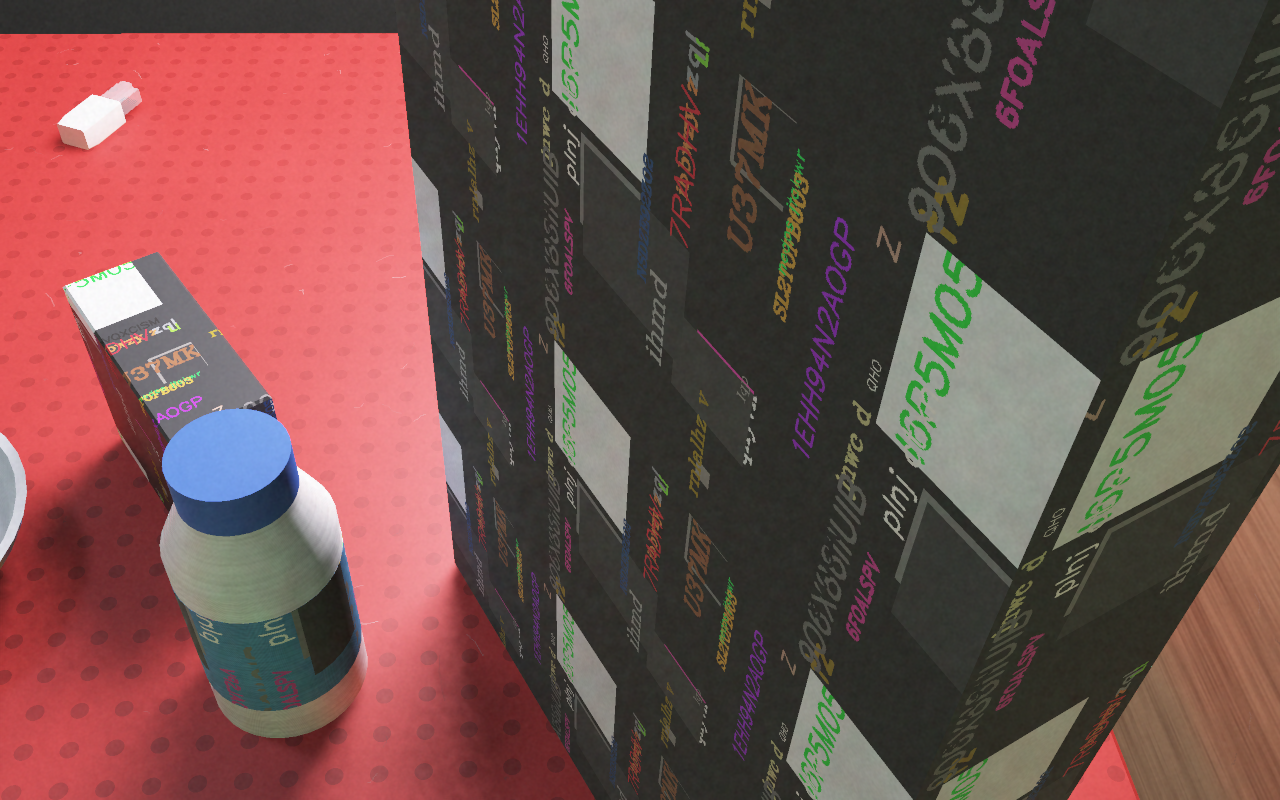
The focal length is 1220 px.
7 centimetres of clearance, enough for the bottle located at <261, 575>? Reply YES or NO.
YES.
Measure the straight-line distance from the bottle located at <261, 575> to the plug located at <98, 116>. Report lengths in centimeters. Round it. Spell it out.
Thirty-three centimetres.
